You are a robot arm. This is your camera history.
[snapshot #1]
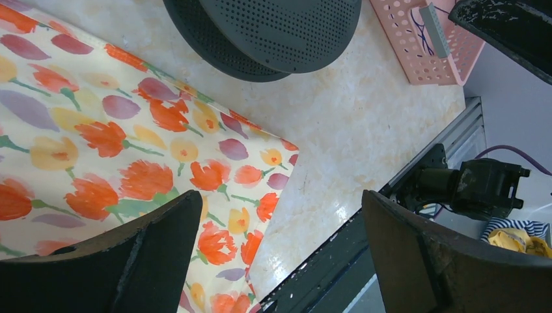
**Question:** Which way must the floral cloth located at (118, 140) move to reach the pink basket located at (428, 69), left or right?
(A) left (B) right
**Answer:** B

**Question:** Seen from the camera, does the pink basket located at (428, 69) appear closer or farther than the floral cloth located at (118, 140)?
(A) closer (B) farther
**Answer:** B

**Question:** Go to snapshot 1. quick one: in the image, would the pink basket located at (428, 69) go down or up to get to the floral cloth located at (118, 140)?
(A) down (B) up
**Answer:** A

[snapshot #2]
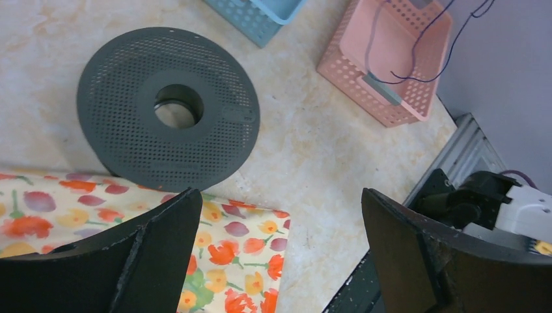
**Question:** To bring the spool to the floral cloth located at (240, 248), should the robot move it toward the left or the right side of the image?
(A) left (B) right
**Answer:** B

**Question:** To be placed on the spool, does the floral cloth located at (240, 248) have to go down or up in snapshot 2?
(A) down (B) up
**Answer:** B

